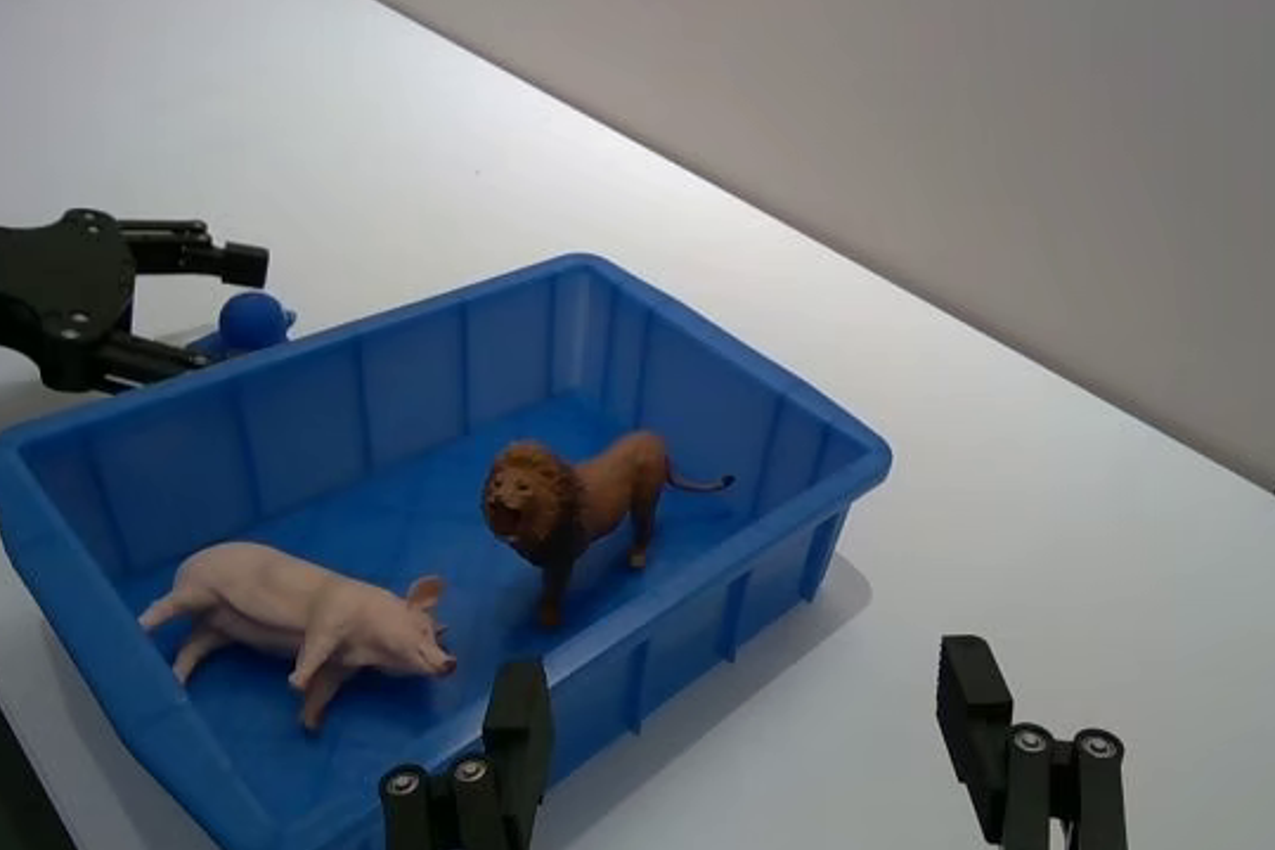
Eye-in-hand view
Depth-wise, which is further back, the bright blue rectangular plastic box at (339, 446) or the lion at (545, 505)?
Farther: the bright blue rectangular plastic box
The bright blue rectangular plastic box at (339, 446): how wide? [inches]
Around 7.1 inches, I'd say.
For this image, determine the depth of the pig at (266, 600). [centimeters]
28.9 centimeters.
